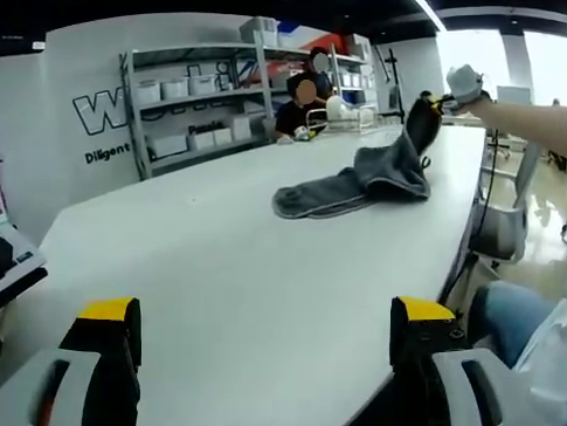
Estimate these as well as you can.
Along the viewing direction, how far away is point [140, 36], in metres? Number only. 1.993
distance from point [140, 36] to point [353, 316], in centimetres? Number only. 327.4
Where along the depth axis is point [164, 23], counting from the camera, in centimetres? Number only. 212.4
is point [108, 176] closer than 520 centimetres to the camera yes
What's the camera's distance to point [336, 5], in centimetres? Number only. 303.8
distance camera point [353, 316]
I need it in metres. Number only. 0.221
